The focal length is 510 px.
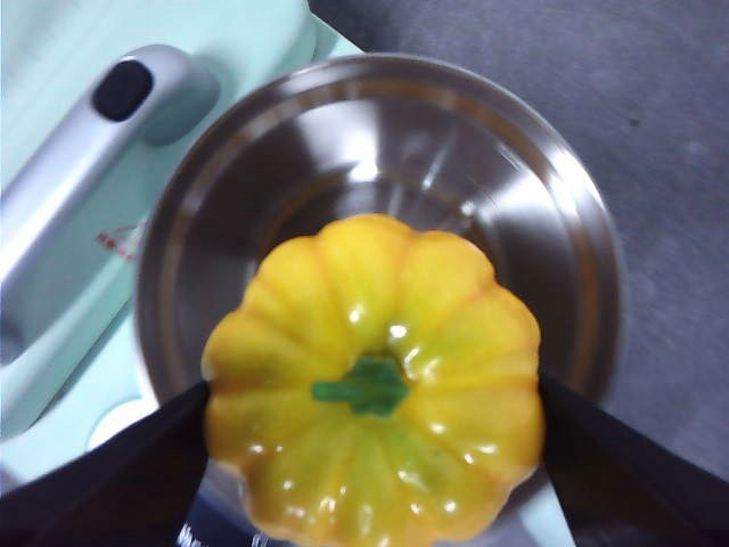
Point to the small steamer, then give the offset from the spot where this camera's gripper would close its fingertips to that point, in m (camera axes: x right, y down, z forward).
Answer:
(376, 205), offset (0.000, -0.056, 0.080)

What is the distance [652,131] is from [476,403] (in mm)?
288

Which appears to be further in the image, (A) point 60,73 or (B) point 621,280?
(A) point 60,73

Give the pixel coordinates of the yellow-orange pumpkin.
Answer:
(375, 377)

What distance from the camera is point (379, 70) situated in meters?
0.17

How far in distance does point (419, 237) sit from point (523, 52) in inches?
9.94

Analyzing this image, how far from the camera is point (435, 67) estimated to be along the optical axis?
0.533 ft

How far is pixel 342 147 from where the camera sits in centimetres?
19.0

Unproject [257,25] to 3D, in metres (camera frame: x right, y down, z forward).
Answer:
(-0.047, -0.100, 0.209)

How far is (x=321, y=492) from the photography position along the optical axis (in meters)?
0.09

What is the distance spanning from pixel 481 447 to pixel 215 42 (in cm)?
19.0

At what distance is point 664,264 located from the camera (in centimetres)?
31.2

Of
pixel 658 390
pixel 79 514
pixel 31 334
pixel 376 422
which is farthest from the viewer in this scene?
pixel 658 390

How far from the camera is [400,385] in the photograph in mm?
98

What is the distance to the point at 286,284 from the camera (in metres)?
0.11

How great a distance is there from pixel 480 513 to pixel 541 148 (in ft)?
0.37

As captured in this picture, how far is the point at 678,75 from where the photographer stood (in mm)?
317

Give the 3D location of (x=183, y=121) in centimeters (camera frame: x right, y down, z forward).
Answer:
(-7.4, -5.9, 20.1)

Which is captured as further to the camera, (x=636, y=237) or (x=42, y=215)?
(x=636, y=237)
